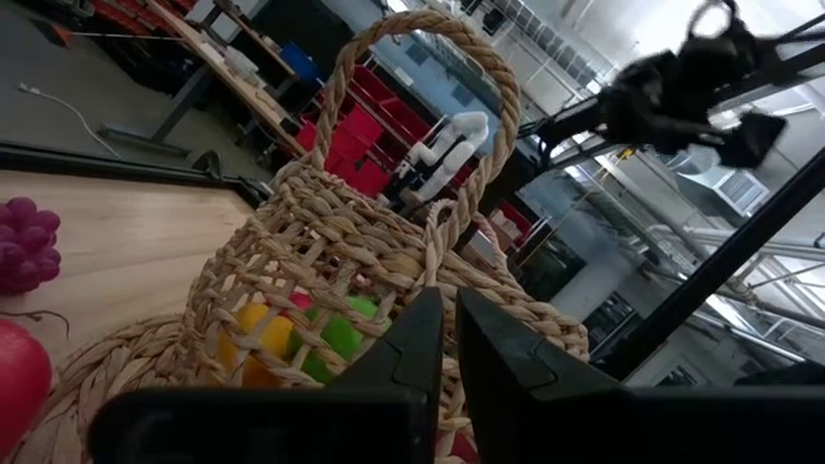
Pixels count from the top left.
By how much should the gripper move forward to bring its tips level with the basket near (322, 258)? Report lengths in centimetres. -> Roughly 9.1cm ahead of the tips.
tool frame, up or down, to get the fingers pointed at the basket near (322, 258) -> Move the gripper down.
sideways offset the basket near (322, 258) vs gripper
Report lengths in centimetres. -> 5.6cm to the left, more or less.
